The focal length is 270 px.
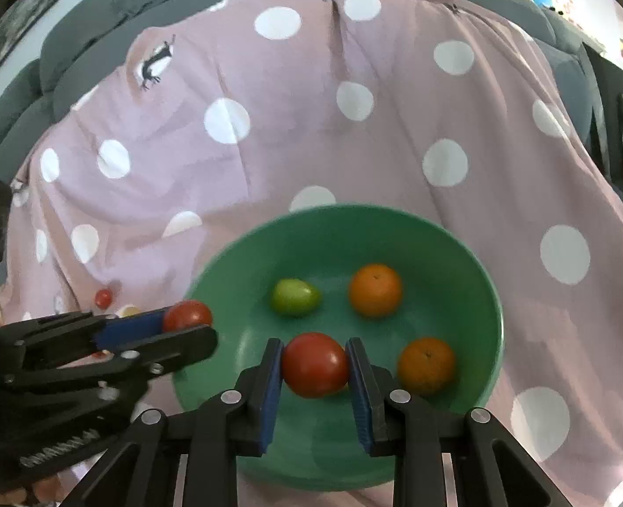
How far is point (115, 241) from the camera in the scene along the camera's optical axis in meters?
0.364

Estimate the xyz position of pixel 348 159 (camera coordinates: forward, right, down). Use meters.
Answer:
(0.385, 0.054, -0.140)

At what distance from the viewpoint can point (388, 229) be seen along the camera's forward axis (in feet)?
0.706

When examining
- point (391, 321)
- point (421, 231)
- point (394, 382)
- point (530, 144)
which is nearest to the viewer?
point (394, 382)

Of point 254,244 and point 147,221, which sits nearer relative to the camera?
point 254,244

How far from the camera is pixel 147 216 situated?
389mm

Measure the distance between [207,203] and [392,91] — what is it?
1.092 ft

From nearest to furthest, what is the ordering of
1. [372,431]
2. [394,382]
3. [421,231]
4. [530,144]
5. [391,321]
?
1. [372,431]
2. [394,382]
3. [421,231]
4. [391,321]
5. [530,144]

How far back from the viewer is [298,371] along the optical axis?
3.90 inches

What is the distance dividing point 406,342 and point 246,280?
144 millimetres

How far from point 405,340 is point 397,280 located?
0.161 ft

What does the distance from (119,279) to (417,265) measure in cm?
41.0

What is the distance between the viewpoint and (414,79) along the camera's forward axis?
0.323 meters

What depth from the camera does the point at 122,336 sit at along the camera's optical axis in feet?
0.374

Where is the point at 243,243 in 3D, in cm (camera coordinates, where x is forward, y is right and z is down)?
(21.8, -5.5, -0.9)

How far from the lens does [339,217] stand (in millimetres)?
230

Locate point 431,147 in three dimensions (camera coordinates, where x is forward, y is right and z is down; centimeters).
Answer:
(32.5, 16.1, -14.7)

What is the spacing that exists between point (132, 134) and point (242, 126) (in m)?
0.179

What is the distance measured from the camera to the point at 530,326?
0.186 meters

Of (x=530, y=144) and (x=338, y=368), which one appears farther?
(x=530, y=144)

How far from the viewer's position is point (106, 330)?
108mm

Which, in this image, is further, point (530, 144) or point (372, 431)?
point (530, 144)

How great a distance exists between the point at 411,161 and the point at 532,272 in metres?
0.214
